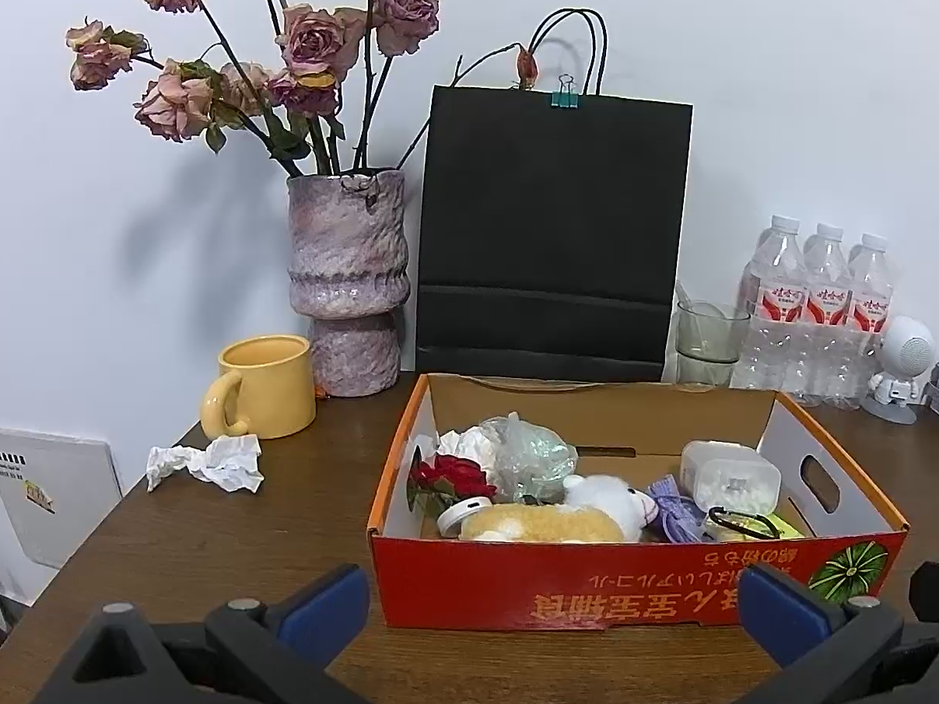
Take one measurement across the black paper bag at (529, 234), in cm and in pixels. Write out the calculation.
Actual size ≈ 24.7 cm
Opposite edges: (421, 226), (678, 245)
Size in the image = √((678 - 421)² + (245 - 226)²) = 258 px
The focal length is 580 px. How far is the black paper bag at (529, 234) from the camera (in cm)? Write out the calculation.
Depth = focal length · actual size / size in the image = 580 · 24.7 / 258 = 55.5 cm
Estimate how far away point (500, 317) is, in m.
0.567
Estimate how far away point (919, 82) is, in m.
0.539
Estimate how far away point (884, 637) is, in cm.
7.8
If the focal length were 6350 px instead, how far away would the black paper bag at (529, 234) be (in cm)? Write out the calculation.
Depth = focal length · actual size / size in the image = 6350 · 24.7 / 258 = 607.9 cm
